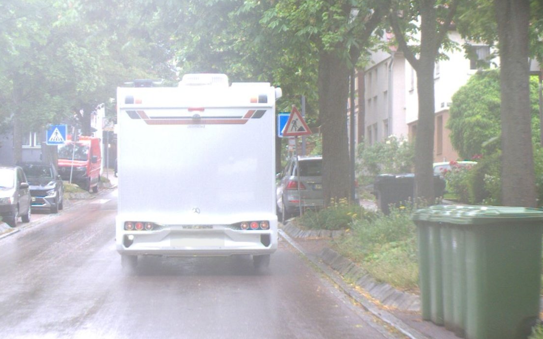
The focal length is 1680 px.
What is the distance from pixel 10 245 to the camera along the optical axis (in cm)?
3155

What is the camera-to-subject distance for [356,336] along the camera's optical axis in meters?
14.5

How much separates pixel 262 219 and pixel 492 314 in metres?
10.1

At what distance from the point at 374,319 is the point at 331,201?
81.3 feet

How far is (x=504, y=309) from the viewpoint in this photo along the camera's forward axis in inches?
511

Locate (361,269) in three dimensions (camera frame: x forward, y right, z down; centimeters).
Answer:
(2253, 121, 134)

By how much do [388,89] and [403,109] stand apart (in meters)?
4.58

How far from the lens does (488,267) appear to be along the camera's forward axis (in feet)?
42.9

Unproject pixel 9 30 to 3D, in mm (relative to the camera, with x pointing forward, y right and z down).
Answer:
(37279, -5837, -3094)

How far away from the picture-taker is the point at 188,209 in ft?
74.8

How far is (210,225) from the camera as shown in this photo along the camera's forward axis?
22.7m

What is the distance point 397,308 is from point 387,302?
0.95 m

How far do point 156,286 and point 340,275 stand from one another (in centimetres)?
321

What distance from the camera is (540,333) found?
42.7ft

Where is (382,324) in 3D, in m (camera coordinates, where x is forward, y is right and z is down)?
(16.10, 1.07, 1.48)

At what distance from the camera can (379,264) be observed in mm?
20624

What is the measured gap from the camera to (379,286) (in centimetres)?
2017
